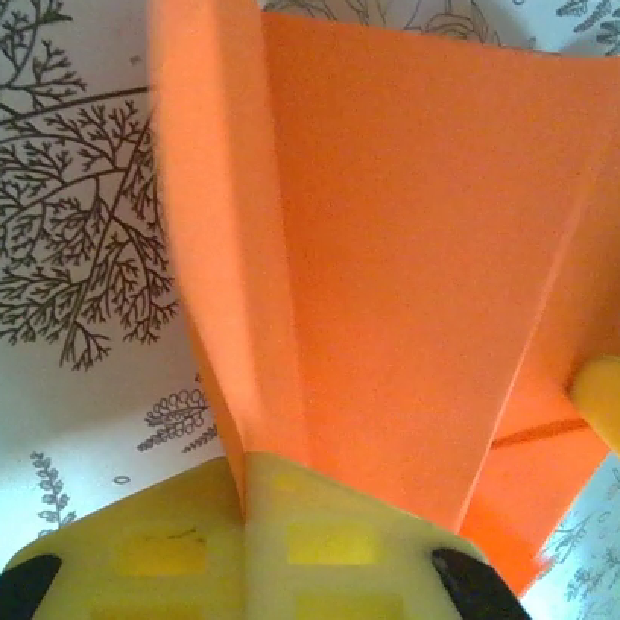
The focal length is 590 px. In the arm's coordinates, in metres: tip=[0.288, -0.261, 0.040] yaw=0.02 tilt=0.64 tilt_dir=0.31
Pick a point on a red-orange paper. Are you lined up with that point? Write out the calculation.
Red-orange paper: pixel (400, 210)
Spot straight below the gripper: (172, 422)
Gap right in the image ≈ 0.056 m
Gap up in the image ≈ 0.035 m
Image right, in the arm's axes = (cos(yaw), sin(yaw)) = (cos(0.02), sin(0.02)) = (1.000, 0.020)
Image up, in the arm's axes = (-sin(yaw), cos(yaw)) = (-0.020, 1.000)
Move = gap right × image right + gap up × image up = 0.056 × (1.000, 0.020) + 0.035 × (-0.020, 1.000) = (0.055, 0.036) m
New position = tip + move = (0.288, -0.261) + (0.055, 0.036) = (0.343, -0.225) m
Distance to move = √(0.055² + 0.036²) = 0.066 m
Lined up (within 0.02 m)? 0.066 ≥ 0.02, so no
